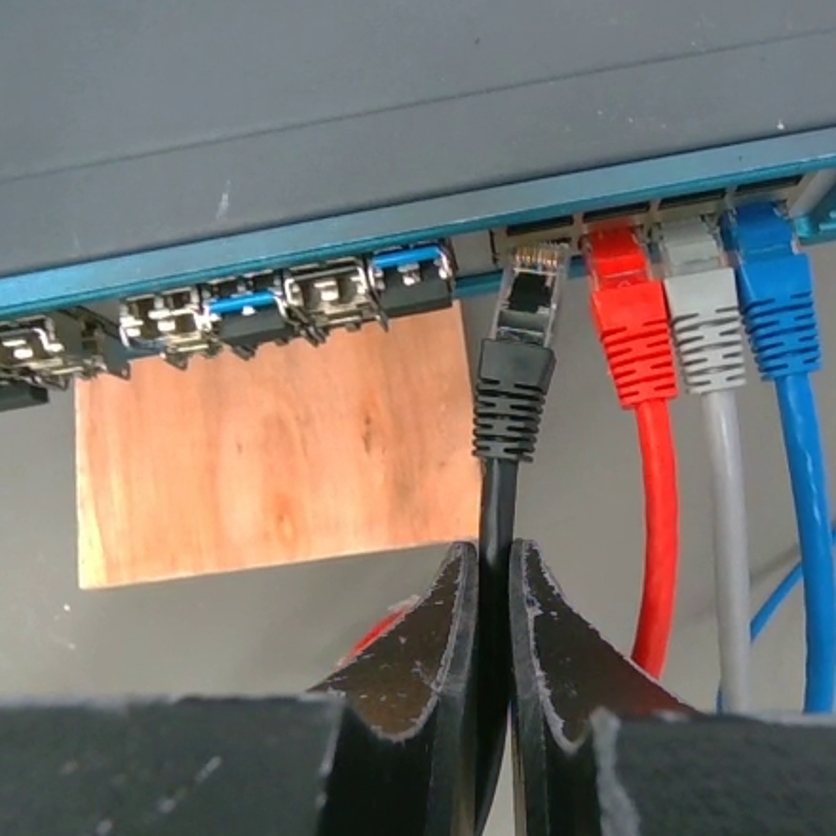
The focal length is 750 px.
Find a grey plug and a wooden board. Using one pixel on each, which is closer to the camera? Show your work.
Grey plug: at (702, 320), depth ≈ 13.9 cm
Wooden board: at (270, 441), depth ≈ 41.2 cm
Depths: 13.9 < 41.2
Closer: grey plug
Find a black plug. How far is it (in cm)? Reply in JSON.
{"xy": [517, 365], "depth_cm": 13.5}
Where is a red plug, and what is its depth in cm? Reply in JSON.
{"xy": [622, 339], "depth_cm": 13.9}
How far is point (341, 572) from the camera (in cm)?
40.9
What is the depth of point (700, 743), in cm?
3.9
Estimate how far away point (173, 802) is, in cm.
4.0
